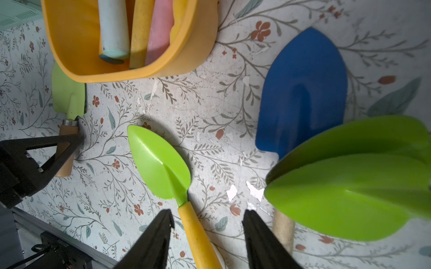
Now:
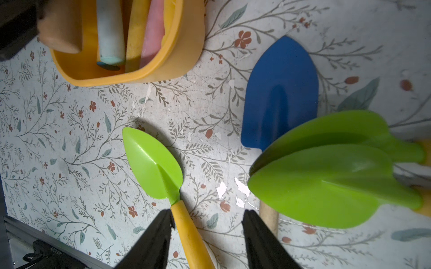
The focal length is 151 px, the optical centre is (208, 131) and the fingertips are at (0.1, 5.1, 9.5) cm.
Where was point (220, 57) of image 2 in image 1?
[234, 51]
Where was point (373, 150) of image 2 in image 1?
[409, 160]
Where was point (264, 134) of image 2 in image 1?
[282, 137]
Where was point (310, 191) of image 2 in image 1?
[331, 200]
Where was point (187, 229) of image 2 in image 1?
[195, 231]
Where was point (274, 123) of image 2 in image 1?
[294, 125]
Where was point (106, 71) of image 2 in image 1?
[110, 65]
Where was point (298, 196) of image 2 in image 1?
[318, 205]
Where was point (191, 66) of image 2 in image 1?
[201, 61]
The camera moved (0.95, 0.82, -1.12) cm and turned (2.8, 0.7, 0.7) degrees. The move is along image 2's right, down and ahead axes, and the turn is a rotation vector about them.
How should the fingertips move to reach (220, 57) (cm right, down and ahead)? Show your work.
In image 1: (234, 51)
Lens distortion: small
Without the rotation = (234, 51) rotated by (-2.8, -0.7, -0.7) degrees = (231, 60)
Parallax in x = 231 - 220 = 11 px
Pixels from centre = 231 - 208 = 23 px
Depth = (focal length · move right - pixels from centre · move ahead) / parallax = (151 · 0.95 - 23 · (-1.12)) / 11 = (143.45 - (-25.76)) / 11 = 169.21 / 11 = 15.4 cm
Right of the camera ≈ 1.2 cm
Down from the camera ≈ -7.0 cm
Offset = (right, down, depth) - fingertips = (1.2, -7.0, 15.4) - (0.1, 5.1, 9.5) = (1.1, -12.1, 5.9) cm
Is that point where the fingertips would close? no
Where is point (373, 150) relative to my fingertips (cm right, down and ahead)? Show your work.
In image 1: (409, 160)
Lens distortion: small
Without the rotation = (409, 160) rotated by (-2.8, -0.7, -0.7) degrees = (406, 165)
Parallax in x = 406 - 373 = 33 px
Pixels from centre = 406 - 208 = 198 px
Depth = (focal length · move right - pixels from centre · move ahead) / parallax = (151 · 0.95 - 198 · (-1.12)) / 33 = (143.45 - (-221.76)) / 33 = 365.21 / 33 = 11.1 cm
Right of the camera = (x - centre x) · depth / focal length = (373 - 208) · 11.1 / 151 = 12.1 cm
Down from the camera = (y - centre y) · depth / focal length = (150 - 131) · 11.1 / 151 = 1.4 cm
Offset = (right, down, depth) - fingertips = (12.1, 1.4, 11.1) - (0.1, 5.1, 9.5) = (12.0, -3.7, 1.6) cm
Is that point where the fingertips would close? no
